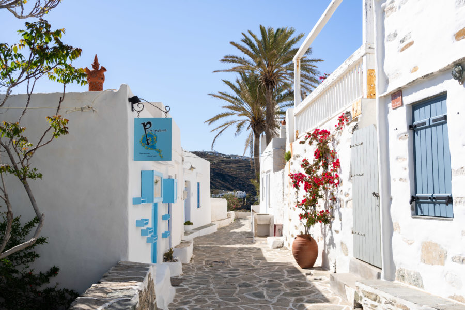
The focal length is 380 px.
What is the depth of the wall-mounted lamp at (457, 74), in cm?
374.6
